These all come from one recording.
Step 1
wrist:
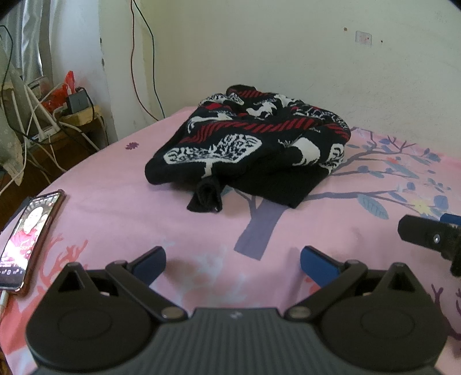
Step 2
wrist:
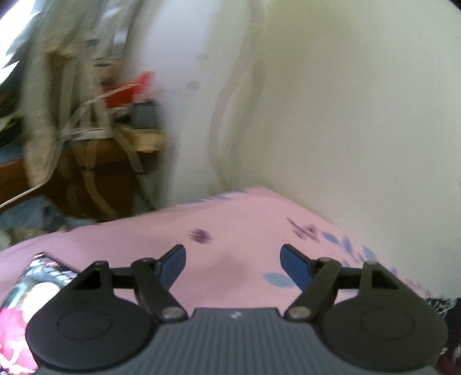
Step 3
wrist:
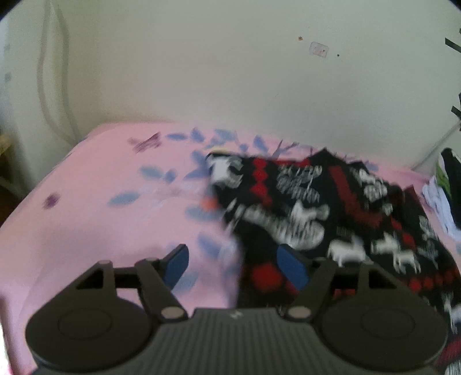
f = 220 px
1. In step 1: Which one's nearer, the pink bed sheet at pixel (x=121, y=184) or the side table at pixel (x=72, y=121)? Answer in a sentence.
When the pink bed sheet at pixel (x=121, y=184) and the side table at pixel (x=72, y=121) are compared by distance to the camera, the closer is the pink bed sheet.
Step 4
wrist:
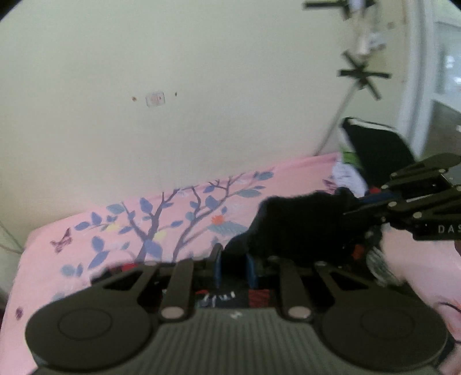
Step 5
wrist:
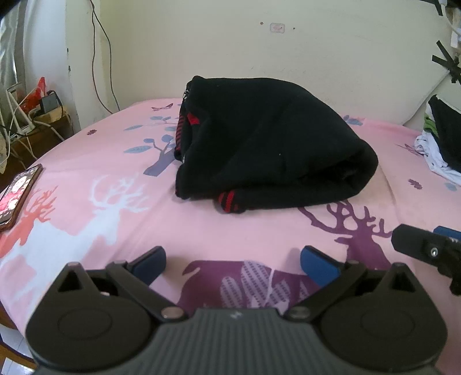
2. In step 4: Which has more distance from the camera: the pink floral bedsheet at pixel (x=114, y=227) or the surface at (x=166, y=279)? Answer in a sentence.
Of the pair the surface at (x=166, y=279) and the pink floral bedsheet at pixel (x=114, y=227), the one farther out is the pink floral bedsheet at pixel (x=114, y=227).
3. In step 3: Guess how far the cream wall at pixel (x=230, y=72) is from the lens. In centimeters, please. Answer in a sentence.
The z-distance from the camera to the cream wall at pixel (x=230, y=72) is 38.5 cm.
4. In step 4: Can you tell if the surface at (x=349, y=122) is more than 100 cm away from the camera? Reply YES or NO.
NO
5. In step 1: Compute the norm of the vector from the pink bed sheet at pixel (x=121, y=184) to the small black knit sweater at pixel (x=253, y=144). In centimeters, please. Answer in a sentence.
The pink bed sheet at pixel (x=121, y=184) and the small black knit sweater at pixel (x=253, y=144) sit about 18.1 cm from each other.
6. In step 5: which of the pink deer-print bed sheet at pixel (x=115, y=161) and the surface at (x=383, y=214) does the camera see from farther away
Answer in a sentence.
For the pink deer-print bed sheet at pixel (x=115, y=161) versus the surface at (x=383, y=214), the deeper object is the pink deer-print bed sheet at pixel (x=115, y=161).
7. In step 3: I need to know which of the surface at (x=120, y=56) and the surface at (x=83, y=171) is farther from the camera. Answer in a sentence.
Of the pair the surface at (x=120, y=56) and the surface at (x=83, y=171), the one farther out is the surface at (x=120, y=56).
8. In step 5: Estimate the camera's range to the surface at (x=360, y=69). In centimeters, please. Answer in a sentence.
Relative to the camera, the surface at (x=360, y=69) sits at a depth of 40.9 cm.
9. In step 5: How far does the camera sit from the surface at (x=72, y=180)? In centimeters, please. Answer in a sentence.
The surface at (x=72, y=180) lies at roughly 25.1 cm from the camera.
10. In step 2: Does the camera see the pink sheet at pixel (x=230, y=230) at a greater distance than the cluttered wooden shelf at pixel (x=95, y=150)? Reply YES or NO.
NO
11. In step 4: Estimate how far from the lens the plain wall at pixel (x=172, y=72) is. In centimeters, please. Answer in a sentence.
In camera coordinates, the plain wall at pixel (x=172, y=72) has a depth of 37.8 cm.
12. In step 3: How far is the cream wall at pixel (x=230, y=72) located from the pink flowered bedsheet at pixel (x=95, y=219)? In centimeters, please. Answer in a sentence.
A straight line from the cream wall at pixel (x=230, y=72) to the pink flowered bedsheet at pixel (x=95, y=219) would be 36.8 cm long.
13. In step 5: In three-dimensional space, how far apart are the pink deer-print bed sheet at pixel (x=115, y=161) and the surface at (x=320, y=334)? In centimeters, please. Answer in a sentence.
The pink deer-print bed sheet at pixel (x=115, y=161) and the surface at (x=320, y=334) are 32.6 cm apart.
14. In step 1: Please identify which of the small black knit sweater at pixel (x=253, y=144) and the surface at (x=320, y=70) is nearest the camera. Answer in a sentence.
Of the small black knit sweater at pixel (x=253, y=144) and the surface at (x=320, y=70), the camera is closer to the small black knit sweater at pixel (x=253, y=144).
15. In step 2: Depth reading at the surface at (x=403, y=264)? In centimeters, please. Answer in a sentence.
The image puts the surface at (x=403, y=264) at a depth of 35.0 cm.
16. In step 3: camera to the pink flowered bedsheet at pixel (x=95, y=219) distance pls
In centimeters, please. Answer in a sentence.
By my estimate, the pink flowered bedsheet at pixel (x=95, y=219) is 19.3 cm from the camera.
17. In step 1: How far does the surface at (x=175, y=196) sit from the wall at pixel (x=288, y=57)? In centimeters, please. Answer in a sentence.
Measured point to point, the wall at pixel (x=288, y=57) and the surface at (x=175, y=196) are 40.2 cm apart.
